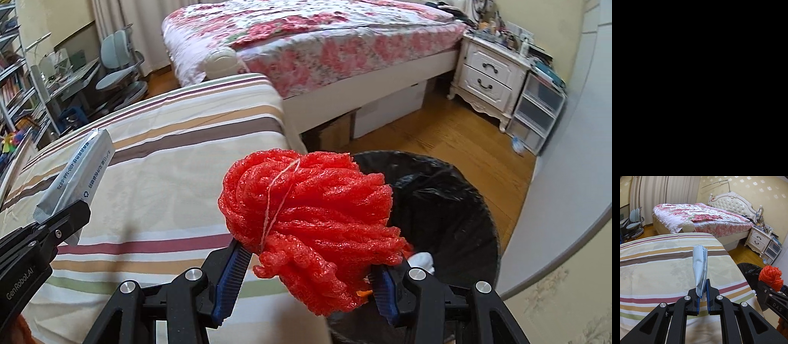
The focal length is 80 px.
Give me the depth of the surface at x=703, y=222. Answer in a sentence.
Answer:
In this image, the depth of the surface at x=703, y=222 is roughly 64.8 centimetres.
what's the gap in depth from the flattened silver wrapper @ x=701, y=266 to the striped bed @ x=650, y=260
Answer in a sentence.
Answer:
Relative to the flattened silver wrapper @ x=701, y=266, the striped bed @ x=650, y=260 is further back by 10.6 centimetres.
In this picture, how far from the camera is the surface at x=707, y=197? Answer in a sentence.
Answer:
The camera's distance to the surface at x=707, y=197 comes out to 236.0 centimetres.
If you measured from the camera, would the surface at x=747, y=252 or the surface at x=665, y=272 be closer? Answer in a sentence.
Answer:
Depth-wise, of the surface at x=747, y=252 and the surface at x=665, y=272, the nearer is the surface at x=665, y=272.
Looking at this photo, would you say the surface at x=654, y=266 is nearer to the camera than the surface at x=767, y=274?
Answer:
no
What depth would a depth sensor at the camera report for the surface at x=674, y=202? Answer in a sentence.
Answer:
In this image, the depth of the surface at x=674, y=202 is roughly 208.2 centimetres.
